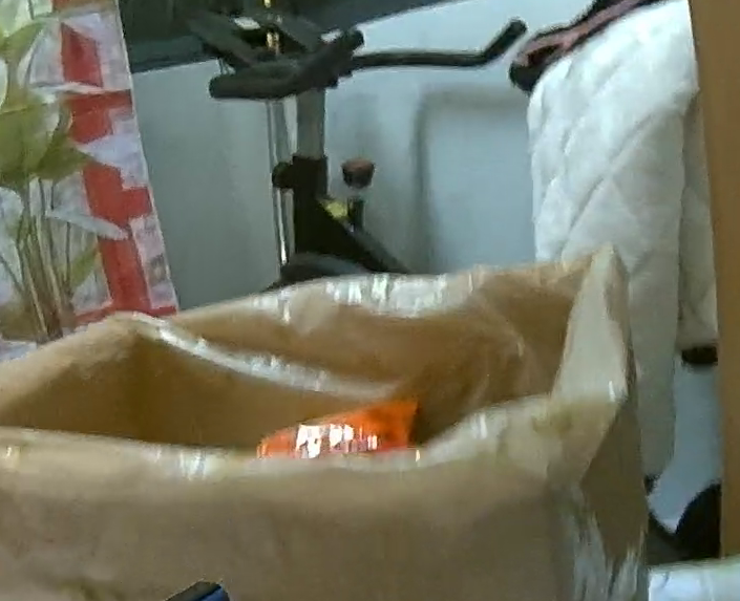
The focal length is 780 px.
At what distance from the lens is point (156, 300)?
4.048ft

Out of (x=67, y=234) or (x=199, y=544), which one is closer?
(x=199, y=544)

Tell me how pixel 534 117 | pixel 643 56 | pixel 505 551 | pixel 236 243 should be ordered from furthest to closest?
pixel 236 243 → pixel 534 117 → pixel 643 56 → pixel 505 551

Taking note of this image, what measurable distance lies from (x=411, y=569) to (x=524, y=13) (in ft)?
4.15

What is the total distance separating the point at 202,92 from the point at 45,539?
1.53 meters

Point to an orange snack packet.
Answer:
(341, 435)

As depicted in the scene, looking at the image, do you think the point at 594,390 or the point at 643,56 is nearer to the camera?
the point at 594,390

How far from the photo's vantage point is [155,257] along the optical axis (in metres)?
1.23

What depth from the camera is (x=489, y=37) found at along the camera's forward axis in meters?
1.36

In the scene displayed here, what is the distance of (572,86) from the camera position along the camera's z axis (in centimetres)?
83.2

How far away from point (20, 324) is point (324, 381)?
2.664 ft

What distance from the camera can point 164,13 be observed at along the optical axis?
171.1cm

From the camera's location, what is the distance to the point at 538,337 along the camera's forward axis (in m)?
0.38

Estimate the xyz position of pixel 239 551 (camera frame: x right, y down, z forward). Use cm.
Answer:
(-3.9, 7.2, 21.9)

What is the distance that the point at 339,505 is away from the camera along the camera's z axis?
20.1 cm

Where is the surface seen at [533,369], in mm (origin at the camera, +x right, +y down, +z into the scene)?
(80, 33, 377)

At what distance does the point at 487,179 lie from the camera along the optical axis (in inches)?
57.84

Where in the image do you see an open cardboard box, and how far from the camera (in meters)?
(273,540), 0.213 meters

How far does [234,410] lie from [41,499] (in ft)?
0.69
